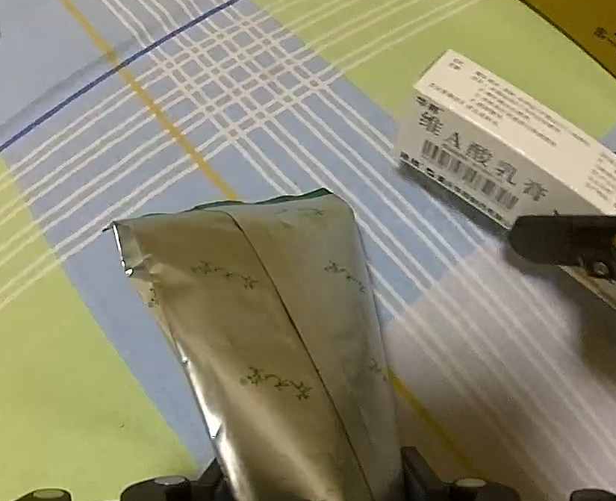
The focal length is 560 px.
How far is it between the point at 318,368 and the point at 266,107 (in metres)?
0.144

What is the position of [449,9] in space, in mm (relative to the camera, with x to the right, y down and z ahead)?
(67, -120, 251)

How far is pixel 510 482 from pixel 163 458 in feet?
0.385

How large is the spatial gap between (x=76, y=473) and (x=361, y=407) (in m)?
0.115

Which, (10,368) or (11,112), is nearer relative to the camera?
(10,368)

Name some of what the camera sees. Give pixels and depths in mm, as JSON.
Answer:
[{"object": "silver foil pouch", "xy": [275, 348], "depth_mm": 106}]

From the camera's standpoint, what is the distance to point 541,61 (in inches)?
9.38

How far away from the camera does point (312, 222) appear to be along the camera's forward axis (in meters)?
0.132

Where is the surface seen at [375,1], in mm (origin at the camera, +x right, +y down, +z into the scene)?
(32, -122, 252)

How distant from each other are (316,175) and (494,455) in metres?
0.121

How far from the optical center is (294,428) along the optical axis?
3.96 inches

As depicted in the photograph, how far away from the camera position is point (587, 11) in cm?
21.8

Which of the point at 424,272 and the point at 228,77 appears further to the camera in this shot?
the point at 228,77

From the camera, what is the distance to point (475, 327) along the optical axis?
0.618ft

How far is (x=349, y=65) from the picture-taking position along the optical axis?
23.4 cm

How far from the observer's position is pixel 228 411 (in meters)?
0.100

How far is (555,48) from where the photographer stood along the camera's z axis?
24.2cm
